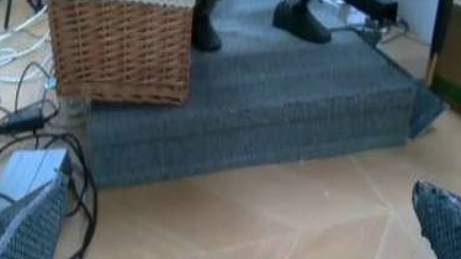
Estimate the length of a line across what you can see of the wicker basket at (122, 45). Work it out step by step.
Actual span ≈ 29.0 cm
Opposite edges: (52, 41), (190, 50)
Span in pixels = √((190 − 52)² + (50 − 41)²) = 138 px
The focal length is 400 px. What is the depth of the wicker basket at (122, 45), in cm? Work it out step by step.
Distance = focal length × actual span ÷ span in pixels = 400 × 29.0 ÷ 138 = 84.1 cm
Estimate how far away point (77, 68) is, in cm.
85.7
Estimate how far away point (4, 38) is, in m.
1.626
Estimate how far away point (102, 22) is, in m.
0.819
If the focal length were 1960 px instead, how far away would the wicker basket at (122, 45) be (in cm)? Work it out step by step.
Distance = focal length × actual span ÷ span in pixels = 1960 × 29.0 ÷ 138 = 411.9 cm
